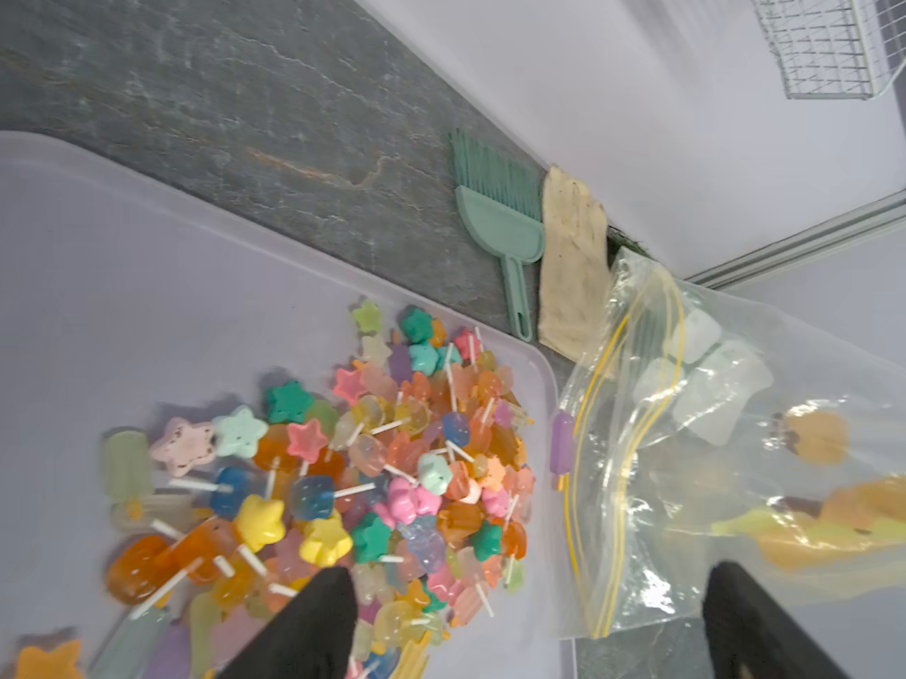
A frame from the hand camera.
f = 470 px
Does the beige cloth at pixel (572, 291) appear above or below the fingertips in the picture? above
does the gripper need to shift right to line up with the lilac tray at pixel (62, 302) no
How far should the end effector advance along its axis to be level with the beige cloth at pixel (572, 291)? 418 millimetres
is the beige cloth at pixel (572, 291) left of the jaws no
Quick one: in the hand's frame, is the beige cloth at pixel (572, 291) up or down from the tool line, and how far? 116 millimetres down
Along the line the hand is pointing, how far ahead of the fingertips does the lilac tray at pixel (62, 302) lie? 120 millimetres
